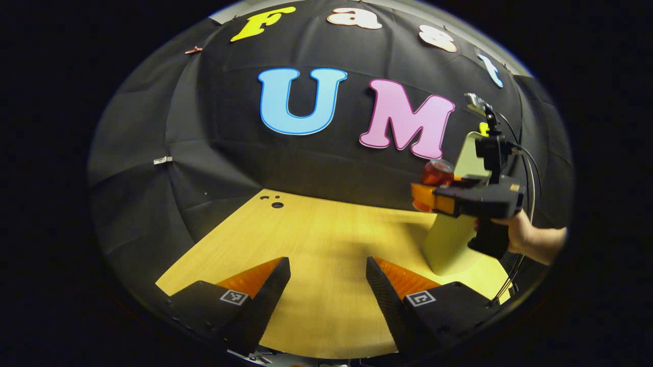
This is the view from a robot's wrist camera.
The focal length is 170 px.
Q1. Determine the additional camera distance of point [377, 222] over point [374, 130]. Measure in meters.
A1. 0.111 metres

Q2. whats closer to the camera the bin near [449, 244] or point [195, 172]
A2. The bin near [449, 244]

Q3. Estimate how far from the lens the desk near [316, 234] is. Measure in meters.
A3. 0.542 metres

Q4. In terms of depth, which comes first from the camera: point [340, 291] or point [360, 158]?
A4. Point [340, 291]

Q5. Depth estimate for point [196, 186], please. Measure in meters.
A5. 0.611 metres

